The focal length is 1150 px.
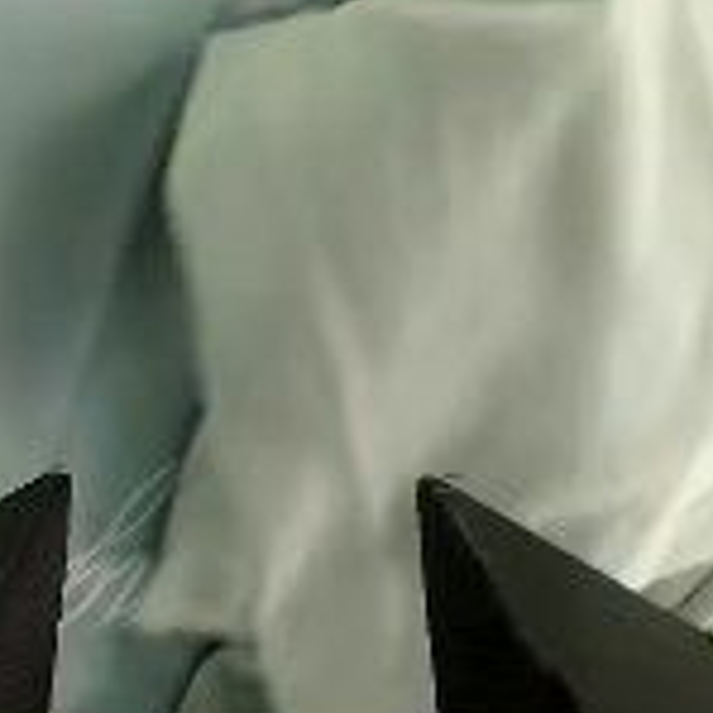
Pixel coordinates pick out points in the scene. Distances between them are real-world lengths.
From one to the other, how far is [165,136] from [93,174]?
0.017 meters

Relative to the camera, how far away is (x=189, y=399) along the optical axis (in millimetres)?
241

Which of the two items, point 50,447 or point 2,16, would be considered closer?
point 2,16

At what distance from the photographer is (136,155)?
202 mm

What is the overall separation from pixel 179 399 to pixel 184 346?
13 millimetres

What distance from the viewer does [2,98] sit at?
0.174m

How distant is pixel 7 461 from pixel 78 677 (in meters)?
0.067

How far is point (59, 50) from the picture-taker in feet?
0.587

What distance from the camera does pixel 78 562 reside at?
0.233m

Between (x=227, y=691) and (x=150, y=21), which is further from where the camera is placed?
(x=227, y=691)

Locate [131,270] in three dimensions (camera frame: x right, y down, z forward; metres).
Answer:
(-0.042, -0.016, 0.212)

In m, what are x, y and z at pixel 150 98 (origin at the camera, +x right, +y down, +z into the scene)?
(-0.036, -0.045, 0.199)

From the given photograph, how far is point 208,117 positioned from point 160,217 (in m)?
0.021

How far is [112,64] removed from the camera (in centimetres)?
18.9

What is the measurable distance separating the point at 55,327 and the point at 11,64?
0.050m

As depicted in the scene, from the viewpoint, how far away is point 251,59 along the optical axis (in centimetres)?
20.9

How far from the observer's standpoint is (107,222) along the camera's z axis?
0.664ft

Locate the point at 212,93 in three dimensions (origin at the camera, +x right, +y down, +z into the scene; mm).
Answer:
(-26, -48, 208)

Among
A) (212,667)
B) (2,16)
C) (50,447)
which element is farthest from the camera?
(212,667)

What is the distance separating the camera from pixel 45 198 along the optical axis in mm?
188

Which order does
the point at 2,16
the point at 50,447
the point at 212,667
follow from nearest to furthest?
the point at 2,16
the point at 50,447
the point at 212,667

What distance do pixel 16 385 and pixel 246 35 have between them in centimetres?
7.6
